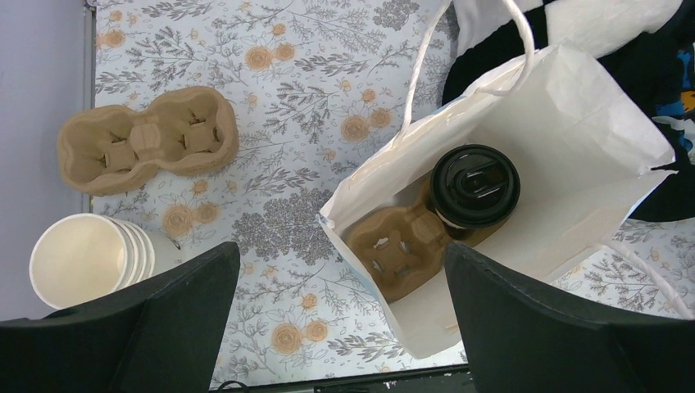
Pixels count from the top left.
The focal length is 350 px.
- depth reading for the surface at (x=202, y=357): 110 mm
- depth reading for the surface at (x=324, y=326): 467 mm
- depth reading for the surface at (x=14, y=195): 426 mm
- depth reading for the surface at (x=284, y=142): 507 mm
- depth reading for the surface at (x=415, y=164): 351 mm
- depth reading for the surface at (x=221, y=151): 431 mm
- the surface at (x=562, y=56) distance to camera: 252 mm
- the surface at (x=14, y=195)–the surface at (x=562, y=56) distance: 597 mm
